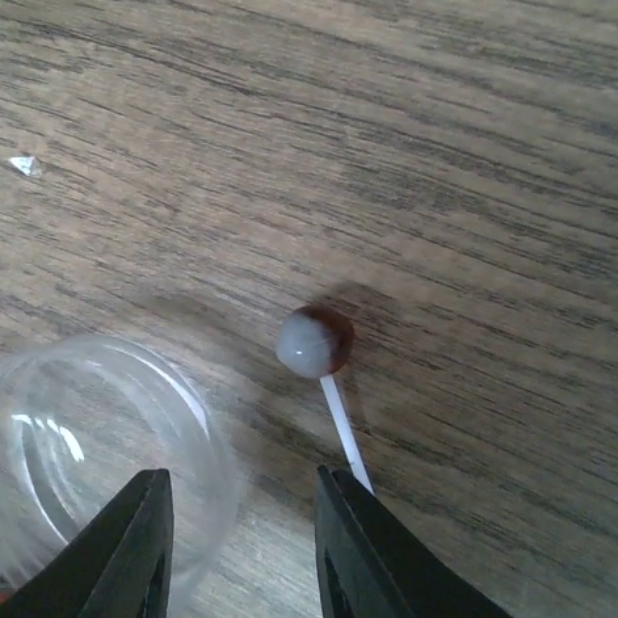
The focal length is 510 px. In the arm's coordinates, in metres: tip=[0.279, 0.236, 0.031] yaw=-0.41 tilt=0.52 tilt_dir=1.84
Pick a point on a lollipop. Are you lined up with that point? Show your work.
Lollipop: at (316, 335)
Where the gripper would land: (269, 469)
Gap right in the picture ≈ 0.014 m
Gap up in the picture ≈ 0.031 m
Picture right, in the arm's axes = (cos(yaw), sin(yaw)) = (cos(-0.41), sin(-0.41)) = (0.917, -0.399)
Picture up, in the arm's axes = (-sin(yaw), cos(yaw)) = (0.399, 0.917)
Move = gap right · picture right + gap up · picture up = 0.014 · (0.917, -0.399) + 0.031 · (0.399, 0.917) = (0.025, 0.023) m
New position = tip + move = (0.279, 0.236) + (0.025, 0.023) = (0.304, 0.259) m
Length of the move = √(0.025² + 0.023²) = 0.034 m
Lined up (within 0.02 m)? 0.034 ≥ 0.02, so no
